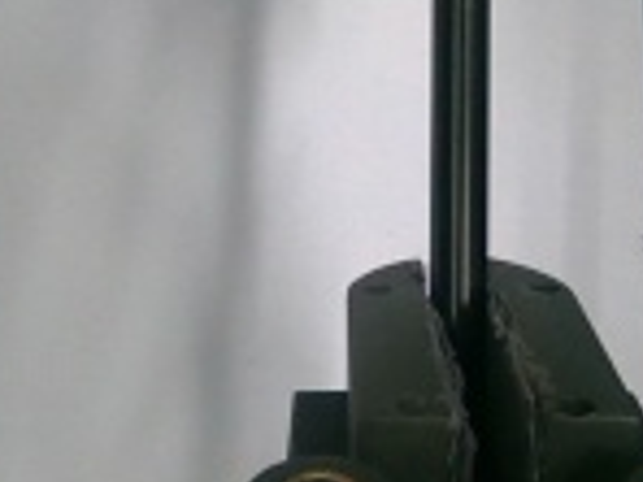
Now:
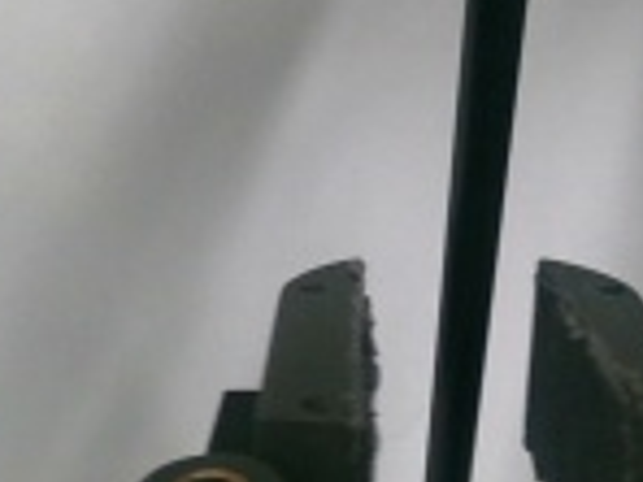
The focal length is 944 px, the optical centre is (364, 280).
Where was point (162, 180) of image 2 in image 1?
out of view
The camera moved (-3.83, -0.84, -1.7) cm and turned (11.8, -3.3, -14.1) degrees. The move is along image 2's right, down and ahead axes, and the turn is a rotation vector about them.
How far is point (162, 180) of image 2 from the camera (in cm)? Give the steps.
Match in image 1: out of view, so can't triangulate
Depth by eye ≈ 20.5 cm
